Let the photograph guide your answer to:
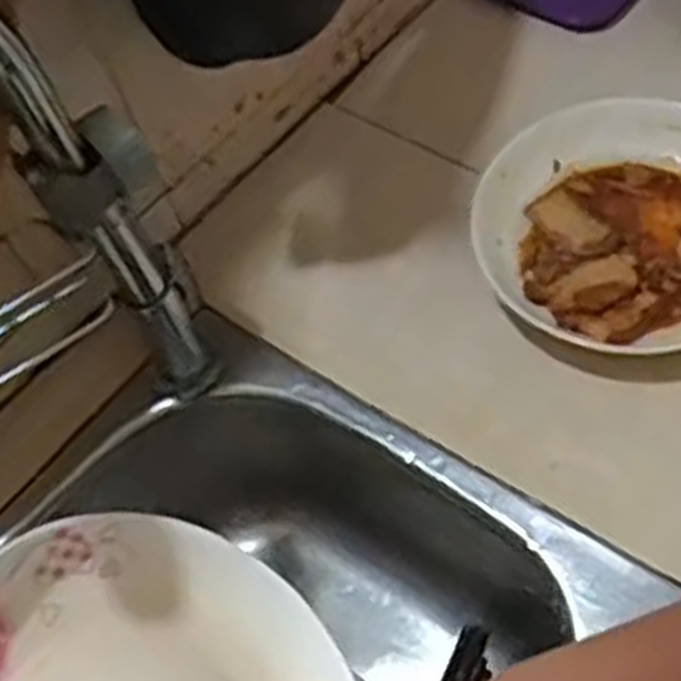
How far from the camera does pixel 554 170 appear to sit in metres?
0.73

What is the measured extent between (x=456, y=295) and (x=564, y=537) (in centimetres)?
18.2

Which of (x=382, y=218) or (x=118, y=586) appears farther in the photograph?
(x=382, y=218)

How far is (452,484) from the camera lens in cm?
62.4

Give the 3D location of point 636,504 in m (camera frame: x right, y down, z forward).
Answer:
(0.168, 0.094, 0.577)

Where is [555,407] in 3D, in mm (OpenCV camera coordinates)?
(130, 40, 620)

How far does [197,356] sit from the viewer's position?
2.249 feet

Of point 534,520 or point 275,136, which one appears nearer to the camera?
point 534,520

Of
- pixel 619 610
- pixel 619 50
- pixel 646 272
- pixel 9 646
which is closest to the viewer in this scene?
pixel 9 646

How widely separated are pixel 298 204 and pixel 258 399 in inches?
6.30

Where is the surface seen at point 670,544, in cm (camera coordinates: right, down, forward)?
(18.4, 11.4, 56.4)

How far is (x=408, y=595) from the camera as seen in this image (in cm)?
71.8

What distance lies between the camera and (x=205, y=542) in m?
0.52

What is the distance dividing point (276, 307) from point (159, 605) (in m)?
0.27

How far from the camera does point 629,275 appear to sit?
0.65 metres

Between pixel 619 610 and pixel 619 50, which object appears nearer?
pixel 619 610

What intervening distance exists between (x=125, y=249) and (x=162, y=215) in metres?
0.13

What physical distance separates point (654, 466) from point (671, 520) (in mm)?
33

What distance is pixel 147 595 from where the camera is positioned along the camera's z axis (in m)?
0.50

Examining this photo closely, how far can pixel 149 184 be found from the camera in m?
0.71

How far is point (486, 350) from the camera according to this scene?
66.1 cm

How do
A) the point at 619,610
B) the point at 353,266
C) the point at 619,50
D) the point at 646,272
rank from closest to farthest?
the point at 619,610
the point at 646,272
the point at 353,266
the point at 619,50

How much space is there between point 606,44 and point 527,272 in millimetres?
263
